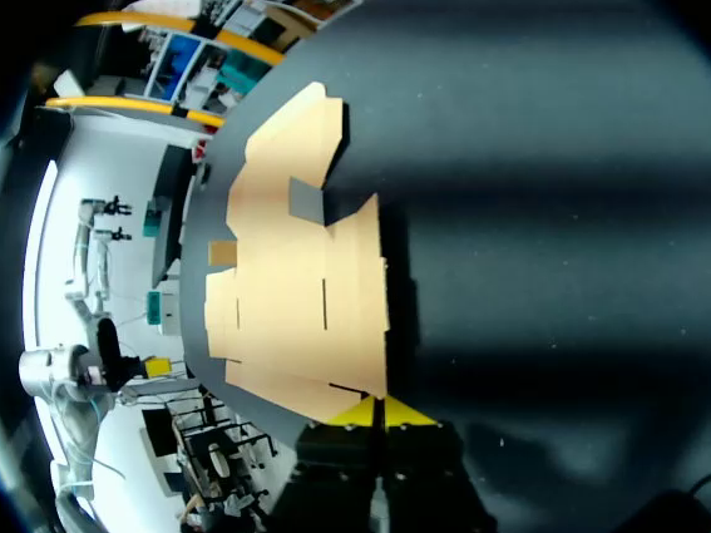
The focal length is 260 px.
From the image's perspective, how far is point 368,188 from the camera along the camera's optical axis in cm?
20.9

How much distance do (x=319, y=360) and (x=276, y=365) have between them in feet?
0.256

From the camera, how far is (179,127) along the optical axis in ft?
8.059

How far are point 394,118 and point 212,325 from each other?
381mm

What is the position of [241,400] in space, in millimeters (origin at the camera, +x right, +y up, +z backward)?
(-182, -201, -342)

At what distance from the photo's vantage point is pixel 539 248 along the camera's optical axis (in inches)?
4.72

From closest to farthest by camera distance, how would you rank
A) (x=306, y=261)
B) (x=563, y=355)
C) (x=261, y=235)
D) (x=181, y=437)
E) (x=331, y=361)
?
1. (x=563, y=355)
2. (x=331, y=361)
3. (x=306, y=261)
4. (x=261, y=235)
5. (x=181, y=437)

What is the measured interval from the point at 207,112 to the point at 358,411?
3.841m

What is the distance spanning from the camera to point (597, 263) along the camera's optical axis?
3.77 inches

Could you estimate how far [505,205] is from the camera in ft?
0.443

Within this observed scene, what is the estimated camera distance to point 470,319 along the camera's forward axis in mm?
143

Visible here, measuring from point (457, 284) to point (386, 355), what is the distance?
72mm

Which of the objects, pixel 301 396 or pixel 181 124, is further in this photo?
pixel 181 124

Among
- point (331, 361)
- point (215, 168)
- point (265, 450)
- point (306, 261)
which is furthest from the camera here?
point (265, 450)

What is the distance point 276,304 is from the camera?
0.916ft

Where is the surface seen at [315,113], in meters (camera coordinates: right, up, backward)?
(-0.051, 0.186, -0.277)

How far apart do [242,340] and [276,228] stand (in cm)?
16.4

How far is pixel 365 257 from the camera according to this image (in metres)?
0.180

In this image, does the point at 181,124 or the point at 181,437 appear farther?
the point at 181,124

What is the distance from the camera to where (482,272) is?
0.142 m

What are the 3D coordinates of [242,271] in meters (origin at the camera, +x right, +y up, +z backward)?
(-0.159, -0.004, -0.347)

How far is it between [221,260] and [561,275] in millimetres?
389
